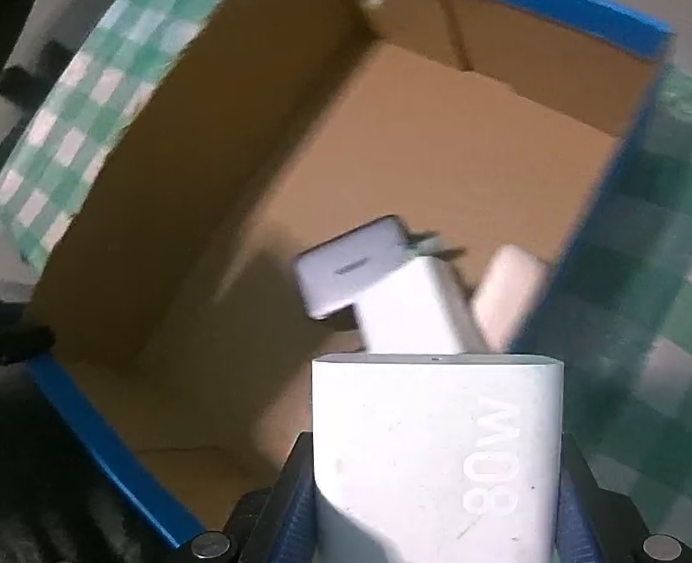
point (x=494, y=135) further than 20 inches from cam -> No
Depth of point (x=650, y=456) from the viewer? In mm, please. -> 226 millimetres
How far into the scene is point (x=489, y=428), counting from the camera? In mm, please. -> 94 millimetres
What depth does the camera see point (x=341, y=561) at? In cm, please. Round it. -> 10 centimetres
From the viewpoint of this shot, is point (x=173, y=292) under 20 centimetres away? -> No
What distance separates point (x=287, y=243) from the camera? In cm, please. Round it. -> 34 centimetres
